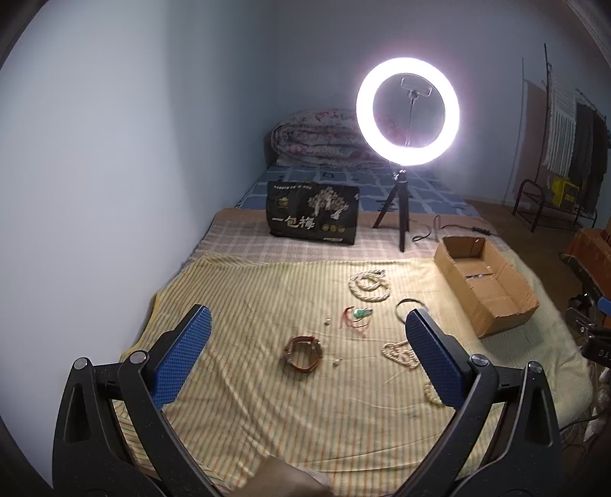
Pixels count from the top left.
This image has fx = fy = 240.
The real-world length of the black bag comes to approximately 23.4 centimeters.
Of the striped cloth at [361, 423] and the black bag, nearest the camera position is the striped cloth.
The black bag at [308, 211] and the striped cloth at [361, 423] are 47.8 centimeters apart.
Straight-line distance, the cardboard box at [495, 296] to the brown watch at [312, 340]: 42.5 centimeters.
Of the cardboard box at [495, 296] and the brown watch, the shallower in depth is the brown watch.
